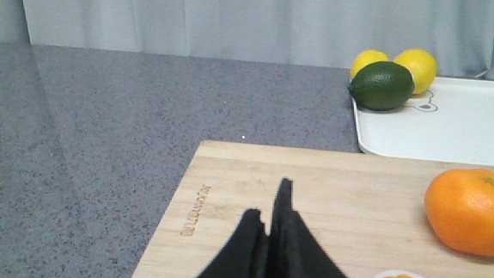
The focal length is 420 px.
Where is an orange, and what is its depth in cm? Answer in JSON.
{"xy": [477, 210], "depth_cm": 31.2}
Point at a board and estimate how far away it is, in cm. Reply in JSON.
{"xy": [259, 199], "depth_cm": 38.5}
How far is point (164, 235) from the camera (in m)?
0.340
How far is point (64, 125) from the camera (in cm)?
52.6
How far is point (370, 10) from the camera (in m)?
0.701
